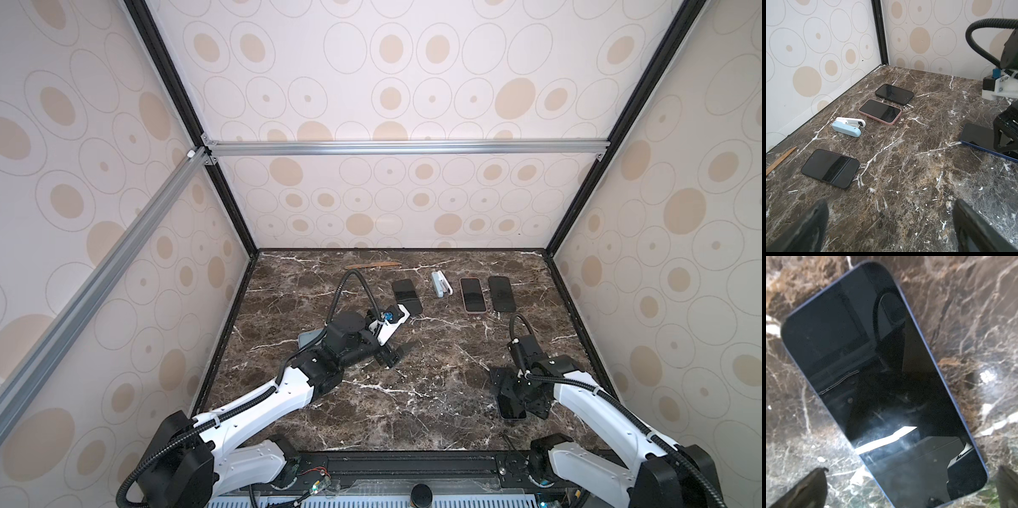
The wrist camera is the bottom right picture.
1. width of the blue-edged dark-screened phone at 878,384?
The blue-edged dark-screened phone at 878,384 measures 0.072 m across.
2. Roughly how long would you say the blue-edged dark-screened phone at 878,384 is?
A ruler laid along the blue-edged dark-screened phone at 878,384 would read about 0.147 m.
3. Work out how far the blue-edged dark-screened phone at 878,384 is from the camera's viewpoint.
The range from the camera to the blue-edged dark-screened phone at 878,384 is 0.103 m.
